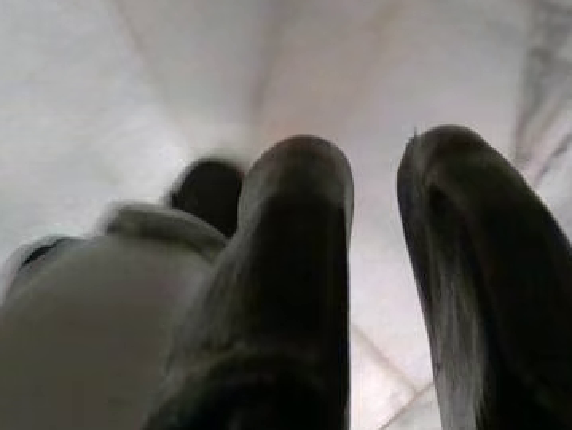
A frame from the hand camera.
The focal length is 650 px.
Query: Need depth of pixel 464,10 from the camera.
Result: Around 63.3 cm.
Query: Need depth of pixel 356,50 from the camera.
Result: Around 63.3 cm.
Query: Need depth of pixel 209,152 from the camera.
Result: Around 64.0 cm.
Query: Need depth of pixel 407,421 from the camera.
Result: Around 68.2 cm.
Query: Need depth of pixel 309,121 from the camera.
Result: Around 63.6 cm.
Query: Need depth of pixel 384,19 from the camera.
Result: Around 63.2 cm.
